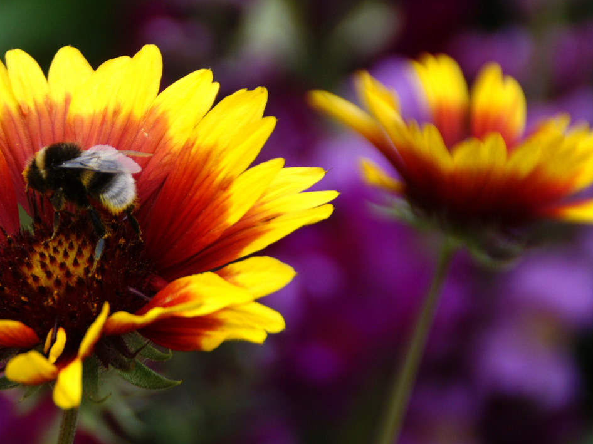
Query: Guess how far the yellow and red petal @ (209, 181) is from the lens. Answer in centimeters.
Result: 19
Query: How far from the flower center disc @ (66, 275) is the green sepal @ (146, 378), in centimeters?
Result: 3
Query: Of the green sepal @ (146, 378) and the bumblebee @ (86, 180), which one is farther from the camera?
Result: bumblebee
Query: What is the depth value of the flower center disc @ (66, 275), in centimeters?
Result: 20
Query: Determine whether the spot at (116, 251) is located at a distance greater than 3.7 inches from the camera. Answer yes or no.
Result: yes
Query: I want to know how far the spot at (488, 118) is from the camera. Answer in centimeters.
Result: 22
